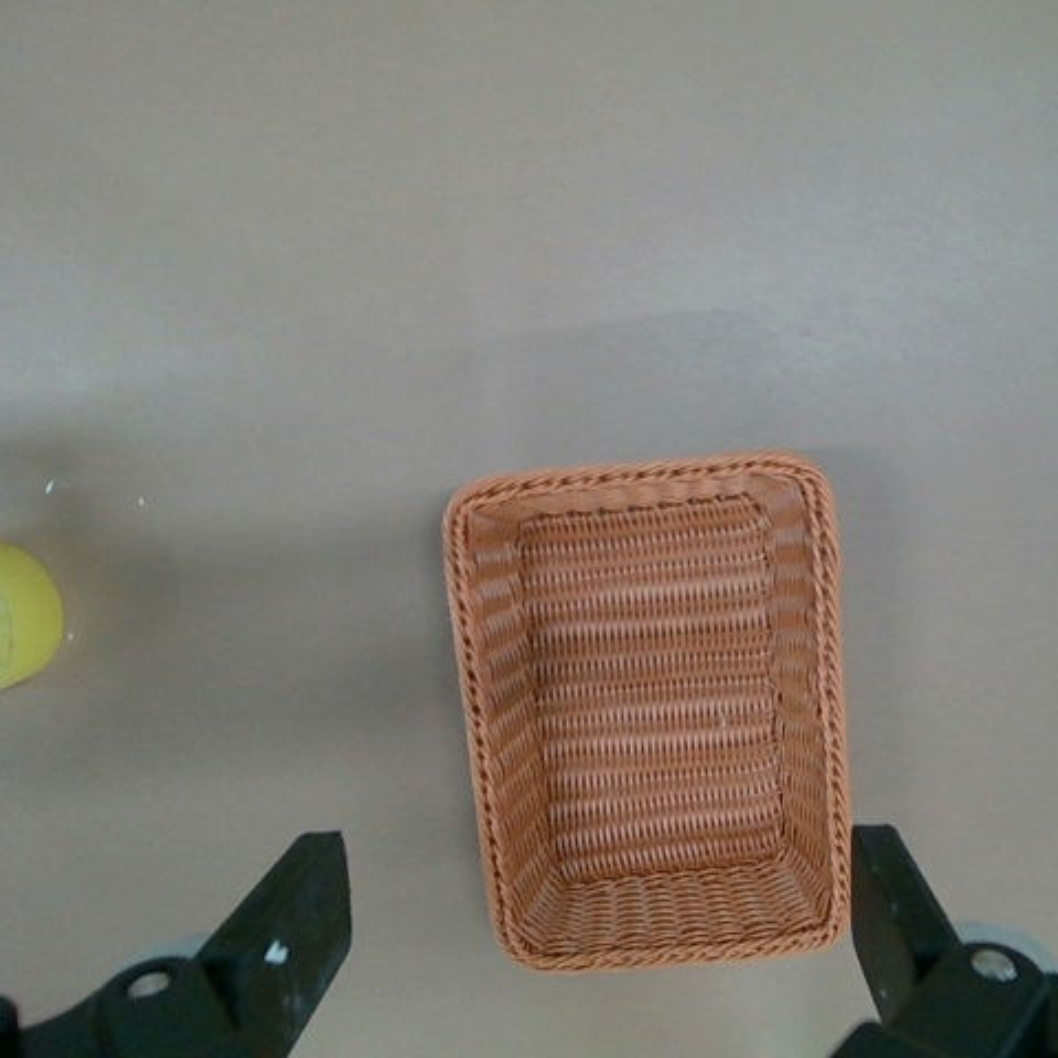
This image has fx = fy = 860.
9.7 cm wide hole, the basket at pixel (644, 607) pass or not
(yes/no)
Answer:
No.
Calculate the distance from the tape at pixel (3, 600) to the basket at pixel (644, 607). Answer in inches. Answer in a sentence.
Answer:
The estimated distance from the basket at pixel (644, 607) to the tape at pixel (3, 600) is 17.0 in.
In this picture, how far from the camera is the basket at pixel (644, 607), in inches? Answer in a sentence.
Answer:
The camera sees the basket at pixel (644, 607) at a depth of 23.3 in.
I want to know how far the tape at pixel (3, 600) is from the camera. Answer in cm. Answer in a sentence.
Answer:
The z-distance from the camera to the tape at pixel (3, 600) is 56.8 cm.
